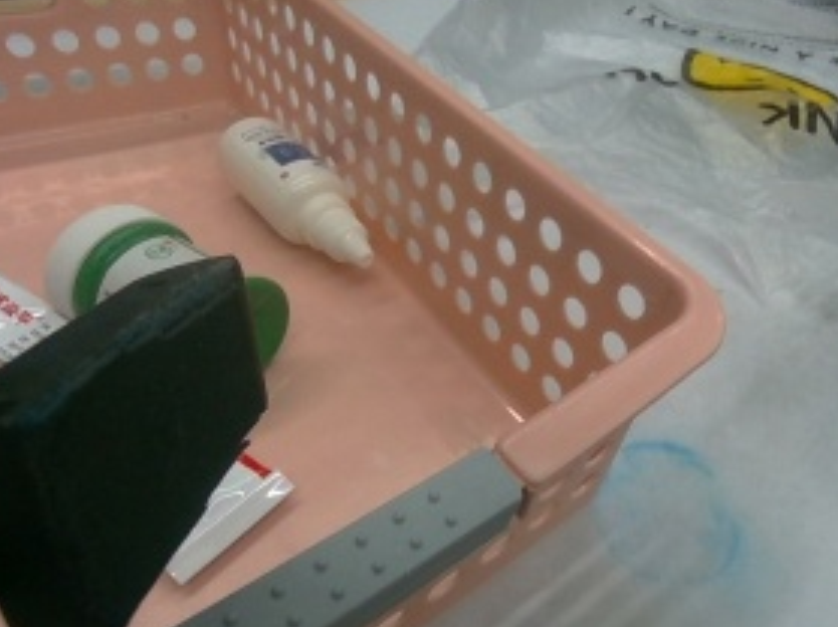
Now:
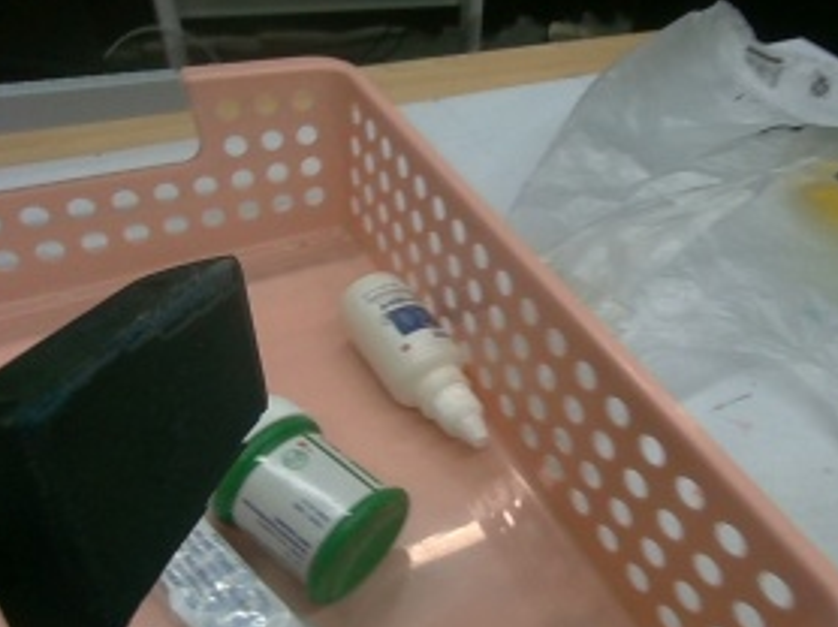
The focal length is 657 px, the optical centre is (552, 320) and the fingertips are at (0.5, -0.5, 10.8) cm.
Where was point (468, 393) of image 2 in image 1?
[351, 216]
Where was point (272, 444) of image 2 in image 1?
[133, 241]
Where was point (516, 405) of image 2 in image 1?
[401, 222]
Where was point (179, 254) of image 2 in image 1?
[44, 119]
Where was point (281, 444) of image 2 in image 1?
[144, 241]
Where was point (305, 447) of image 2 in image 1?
[170, 244]
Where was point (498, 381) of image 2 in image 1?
[383, 203]
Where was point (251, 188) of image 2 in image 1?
[120, 48]
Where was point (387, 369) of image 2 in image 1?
[268, 202]
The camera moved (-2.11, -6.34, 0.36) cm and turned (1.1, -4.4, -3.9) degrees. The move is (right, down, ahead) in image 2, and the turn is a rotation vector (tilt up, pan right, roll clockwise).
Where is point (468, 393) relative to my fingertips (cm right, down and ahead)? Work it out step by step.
Match in image 1: (351, 216)
Lens distortion: small
Without the rotation = (351, 216) rotated by (-1.1, 4.4, 3.9) degrees = (412, 219)
Disparity in y = 219 - 393 = -174 px
Pixels from centre = 219 - 320 = -101 px
Depth = (focal length · move down - pixels from centre · move ahead) / disparity = (657 · (-6.34) - (-101) · 0.36) / (-174) = (-4165.38 - (-36.36)) / (-174) = -4129.02 / (-174) = 23.7 cm
Right of the camera = (x - centre x) · depth / focal length = (468 - 552) · 23.7 / 657 = -3.0 cm
Down from the camera = (y - centre y) · depth / focal length = (393 - 320) · 23.7 / 657 = 2.6 cm
From the fingertips = (right, down, depth) - fingertips = (-3.0, 2.6, 23.7) - (0.5, -0.5, 10.8) = (-3.5, 3.1, 12.9) cm
Between the fingers? no
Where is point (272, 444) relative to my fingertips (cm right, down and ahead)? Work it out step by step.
Match in image 1: (133, 241)
Lens distortion: small
Without the rotation = (133, 241) rotated by (-1.1, 4.4, 3.9) degrees = (207, 232)
Disparity in y = 232 - 444 = -212 px
Pixels from centre = 232 - 320 = -88 px
Depth = (focal length · move down - pixels from centre · move ahead) / disparity = (657 · (-6.34) - (-88) · 0.36) / (-212) = (-4165.38 - (-31.68)) / (-212) = -4133.7 / (-212) = 19.5 cm
Right of the camera = (x - centre x) · depth / focal length = (272 - 552) · 19.5 / 657 = -8.3 cm
Down from the camera = (y - centre y) · depth / focal length = (444 - 320) · 19.5 / 657 = 3.7 cm
From the fingertips = (right, down, depth) - fingertips = (-8.3, 3.7, 19.5) - (0.5, -0.5, 10.8) = (-8.8, 4.2, 8.7) cm
Between the fingers? no
